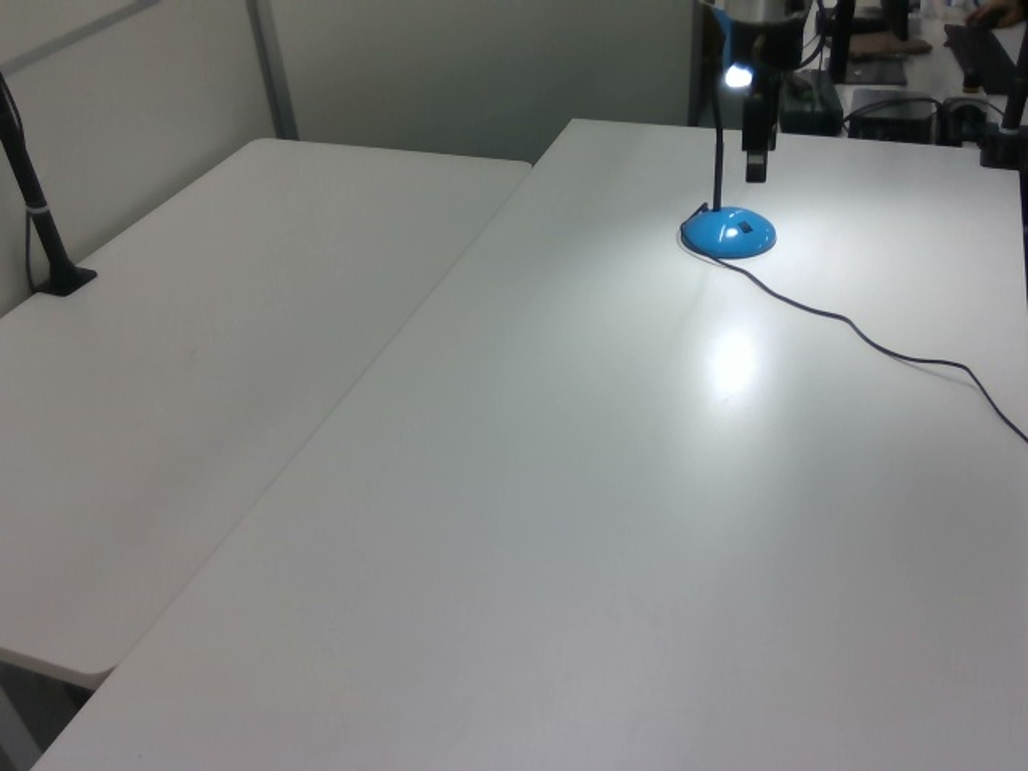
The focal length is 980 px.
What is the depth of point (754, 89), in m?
1.028
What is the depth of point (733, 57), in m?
1.032
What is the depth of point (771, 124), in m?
1.044
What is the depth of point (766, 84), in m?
1.022
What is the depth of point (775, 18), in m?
0.977
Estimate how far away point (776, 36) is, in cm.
99.3
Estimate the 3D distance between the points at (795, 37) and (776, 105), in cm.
7.1
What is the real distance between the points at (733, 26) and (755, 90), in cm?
7.0
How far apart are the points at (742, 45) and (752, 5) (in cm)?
4.5
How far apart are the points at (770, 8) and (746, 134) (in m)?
0.124
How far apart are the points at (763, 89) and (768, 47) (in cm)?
4.3
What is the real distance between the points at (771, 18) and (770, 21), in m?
0.014
